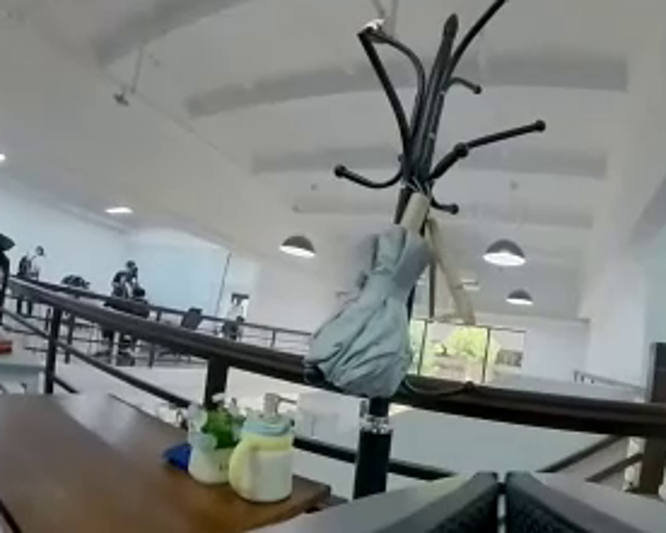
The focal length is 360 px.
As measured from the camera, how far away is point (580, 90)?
2.613 m

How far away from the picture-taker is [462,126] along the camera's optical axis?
3794 millimetres

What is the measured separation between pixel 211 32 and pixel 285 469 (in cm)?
385.5

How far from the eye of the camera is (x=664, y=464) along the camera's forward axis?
1269mm

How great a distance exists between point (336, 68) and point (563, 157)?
2649 mm

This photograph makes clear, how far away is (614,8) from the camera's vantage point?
1769 mm

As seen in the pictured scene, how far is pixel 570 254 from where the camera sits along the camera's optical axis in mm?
4398

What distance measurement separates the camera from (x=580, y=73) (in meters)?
2.459

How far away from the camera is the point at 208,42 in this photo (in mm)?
3523

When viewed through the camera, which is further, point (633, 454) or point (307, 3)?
point (307, 3)

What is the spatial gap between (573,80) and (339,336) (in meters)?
3.389

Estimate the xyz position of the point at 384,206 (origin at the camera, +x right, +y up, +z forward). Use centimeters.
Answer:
(78.7, 96.7, 589.3)

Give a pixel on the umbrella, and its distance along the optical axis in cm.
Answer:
(372, 317), 44.1 cm

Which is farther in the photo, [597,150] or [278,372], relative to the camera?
[597,150]

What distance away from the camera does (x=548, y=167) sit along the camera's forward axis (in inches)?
143.91

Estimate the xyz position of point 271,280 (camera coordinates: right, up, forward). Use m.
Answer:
(-1.067, -0.245, 6.754)

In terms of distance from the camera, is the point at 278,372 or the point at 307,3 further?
the point at 307,3

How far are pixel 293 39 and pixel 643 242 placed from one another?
3.567m
